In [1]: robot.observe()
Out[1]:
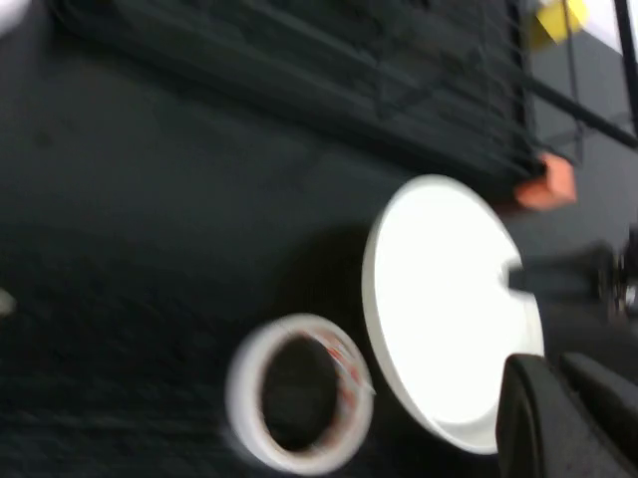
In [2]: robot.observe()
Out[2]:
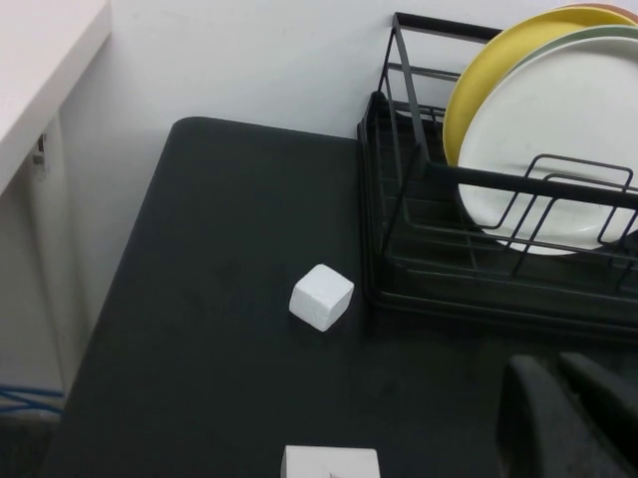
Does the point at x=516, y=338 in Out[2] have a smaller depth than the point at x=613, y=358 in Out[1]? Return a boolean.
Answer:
true
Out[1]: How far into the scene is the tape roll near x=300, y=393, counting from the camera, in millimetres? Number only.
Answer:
384
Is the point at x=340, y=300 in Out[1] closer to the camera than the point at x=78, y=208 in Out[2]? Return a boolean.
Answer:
true
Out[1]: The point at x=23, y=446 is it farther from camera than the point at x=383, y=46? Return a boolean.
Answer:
false
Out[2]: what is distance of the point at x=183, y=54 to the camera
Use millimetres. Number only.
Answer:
681
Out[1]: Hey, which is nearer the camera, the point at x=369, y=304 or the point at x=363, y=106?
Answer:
point at x=369, y=304
